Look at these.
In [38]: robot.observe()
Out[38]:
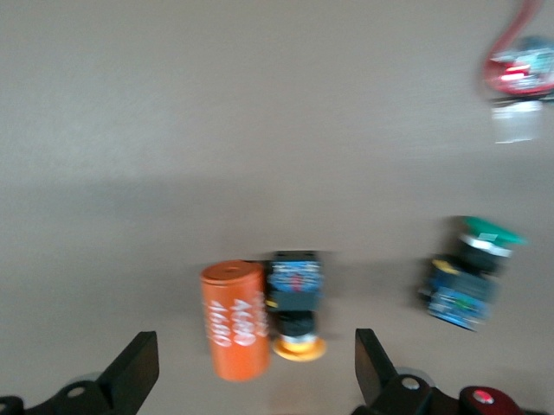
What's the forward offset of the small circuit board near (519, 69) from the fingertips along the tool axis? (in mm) 77 mm
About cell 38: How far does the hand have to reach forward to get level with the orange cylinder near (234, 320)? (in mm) 77 mm
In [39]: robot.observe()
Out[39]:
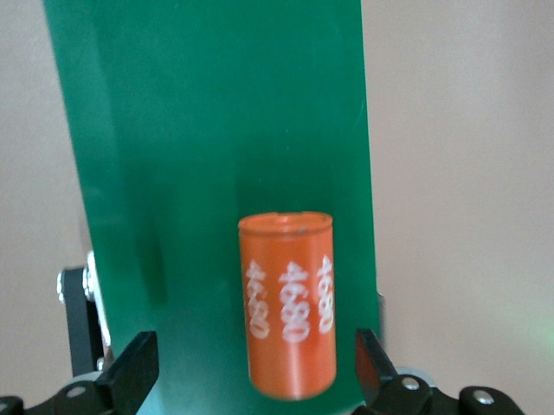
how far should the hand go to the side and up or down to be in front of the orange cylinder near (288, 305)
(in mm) 14 mm to the right and 24 mm up
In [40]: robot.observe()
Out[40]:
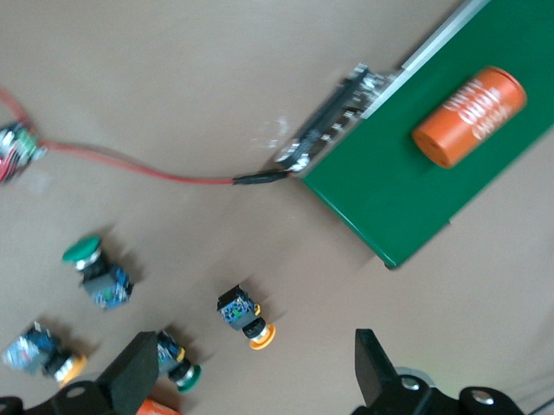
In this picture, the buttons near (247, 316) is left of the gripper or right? Left
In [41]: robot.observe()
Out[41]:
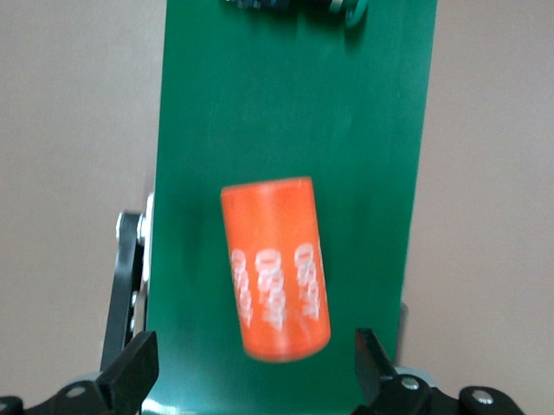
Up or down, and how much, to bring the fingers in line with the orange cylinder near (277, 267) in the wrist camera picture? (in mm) 36 mm up
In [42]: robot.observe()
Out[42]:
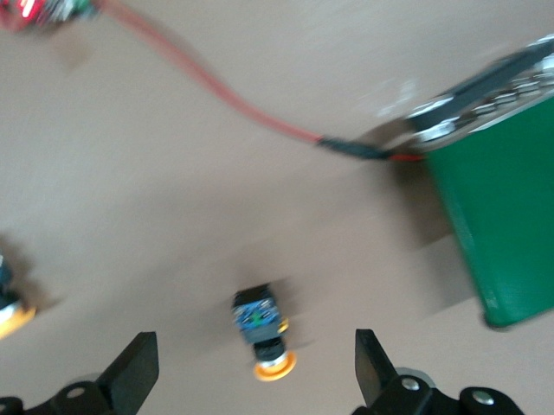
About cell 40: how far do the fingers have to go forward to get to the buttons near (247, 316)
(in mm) 232 mm
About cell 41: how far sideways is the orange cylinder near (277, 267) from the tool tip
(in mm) 10 mm to the right
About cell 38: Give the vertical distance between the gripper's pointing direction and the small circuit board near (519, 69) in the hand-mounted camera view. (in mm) 153 mm up
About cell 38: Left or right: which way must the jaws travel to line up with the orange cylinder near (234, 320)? Left
